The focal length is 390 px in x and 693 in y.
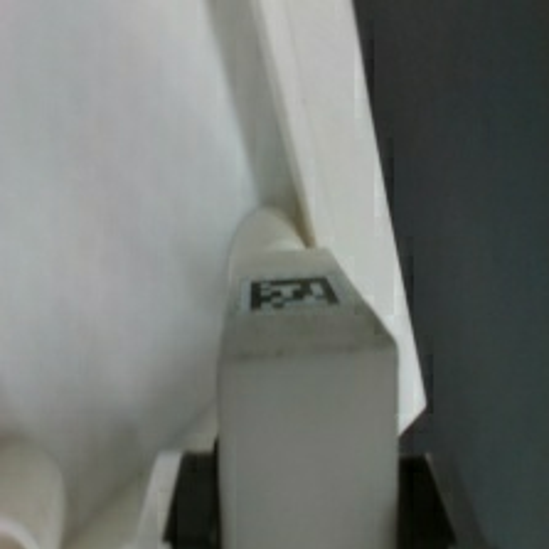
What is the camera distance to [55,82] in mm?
136

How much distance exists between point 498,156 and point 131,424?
0.176 metres

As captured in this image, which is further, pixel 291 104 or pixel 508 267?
pixel 508 267

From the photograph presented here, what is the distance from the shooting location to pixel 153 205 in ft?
0.494

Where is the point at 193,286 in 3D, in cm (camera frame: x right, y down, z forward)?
(-3.3, 0.3, 16.0)

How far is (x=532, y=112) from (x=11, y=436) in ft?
0.780

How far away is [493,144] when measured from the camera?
17.6 cm

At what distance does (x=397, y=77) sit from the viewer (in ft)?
0.527

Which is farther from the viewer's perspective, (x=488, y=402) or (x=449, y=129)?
(x=488, y=402)

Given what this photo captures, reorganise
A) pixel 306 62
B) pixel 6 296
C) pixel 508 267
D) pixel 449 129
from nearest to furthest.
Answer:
pixel 306 62, pixel 6 296, pixel 449 129, pixel 508 267

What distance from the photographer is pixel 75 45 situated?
0.135 meters

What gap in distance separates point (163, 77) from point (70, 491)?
0.347 ft

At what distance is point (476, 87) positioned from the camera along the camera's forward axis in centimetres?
16.8

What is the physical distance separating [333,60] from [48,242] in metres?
0.110

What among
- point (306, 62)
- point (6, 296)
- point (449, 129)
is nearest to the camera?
point (306, 62)

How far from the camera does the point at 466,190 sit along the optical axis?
0.582 feet

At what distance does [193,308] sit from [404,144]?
98 mm

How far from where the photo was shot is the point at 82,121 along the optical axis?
0.460ft

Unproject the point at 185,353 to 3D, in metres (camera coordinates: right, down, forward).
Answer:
(-0.037, 0.019, 0.165)

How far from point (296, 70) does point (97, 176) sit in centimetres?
7.7

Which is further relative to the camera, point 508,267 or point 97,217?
point 508,267

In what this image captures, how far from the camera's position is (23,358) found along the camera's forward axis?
0.152 m

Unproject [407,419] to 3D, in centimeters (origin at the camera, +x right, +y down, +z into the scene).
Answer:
(5.3, 3.3, 15.6)
